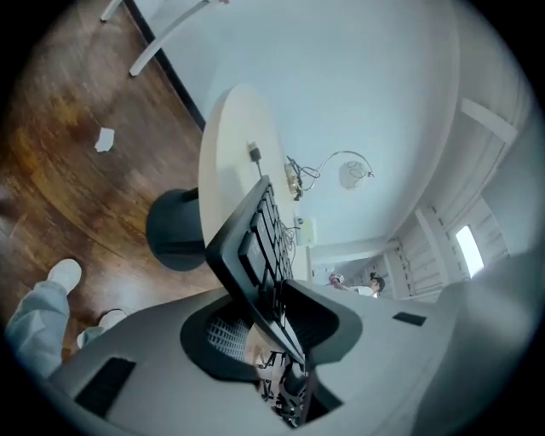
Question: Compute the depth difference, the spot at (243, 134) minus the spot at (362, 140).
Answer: -0.775 m

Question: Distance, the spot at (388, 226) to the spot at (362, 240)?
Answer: 0.691 m

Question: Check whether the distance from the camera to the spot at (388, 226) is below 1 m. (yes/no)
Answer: no

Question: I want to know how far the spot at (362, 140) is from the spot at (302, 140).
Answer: 0.586 m

